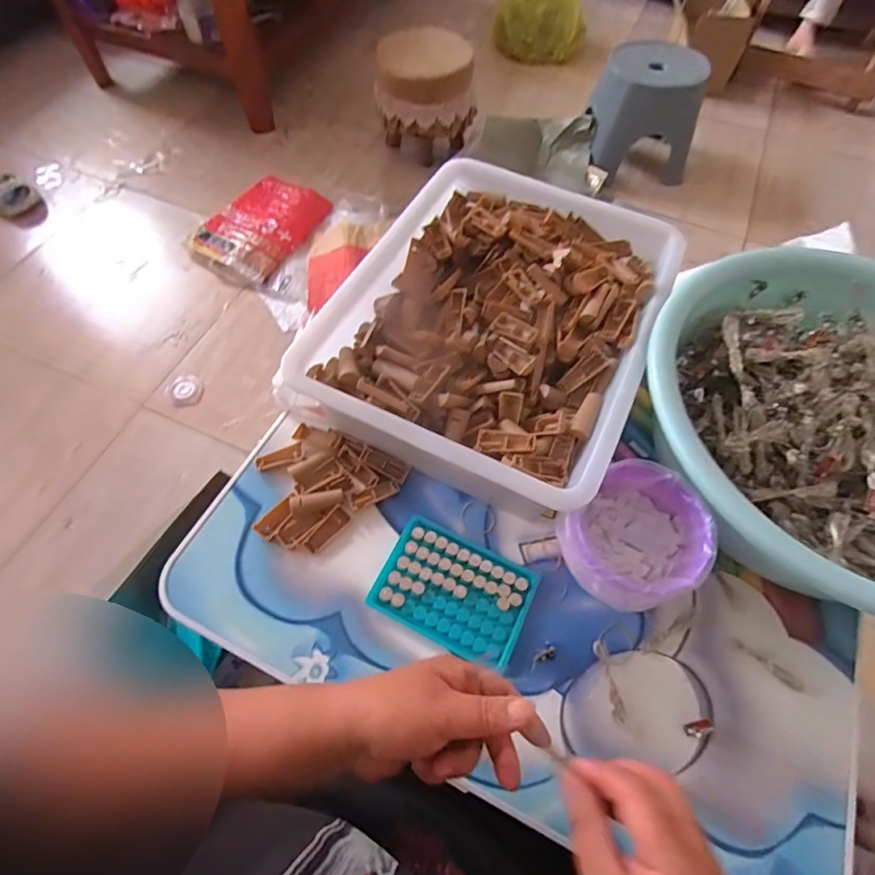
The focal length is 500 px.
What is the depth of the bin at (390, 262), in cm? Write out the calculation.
Opposite edges: (292, 342), (606, 473)
Real size ≈ 36.3 cm
Size in pixels = sqrt((606 - 292)^2 + (473 - 342)^2) = 340 px
Distance from the camera = focal length * real size / size in pixels = 500 * 36.3 / 340 = 53.4 cm
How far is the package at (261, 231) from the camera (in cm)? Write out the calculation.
Opposite edges: (299, 185), (220, 267)
Real size ≈ 32.0 cm
Size in pixels = sqrt((299 - 220)^2 + (267 - 185)^2) = 114 px
Distance from the camera = focal length * real size / size in pixels = 500 * 32.0 / 114 = 140.4 cm
